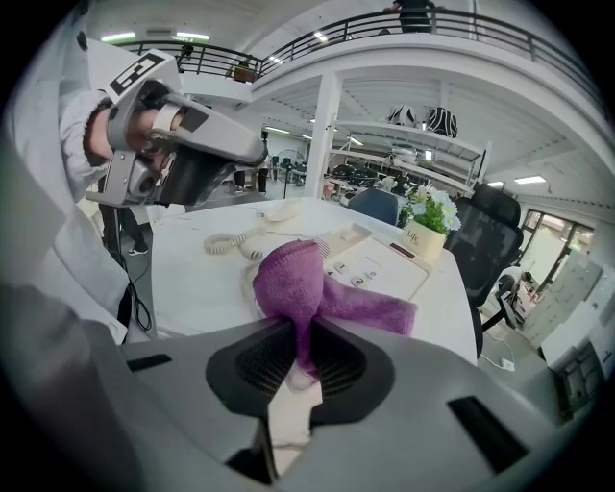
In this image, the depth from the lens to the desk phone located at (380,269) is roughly 0.165m.
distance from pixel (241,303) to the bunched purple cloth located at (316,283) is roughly 0.109m
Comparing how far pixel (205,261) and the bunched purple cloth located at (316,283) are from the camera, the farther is pixel (205,261).
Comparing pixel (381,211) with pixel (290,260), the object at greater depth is pixel (381,211).
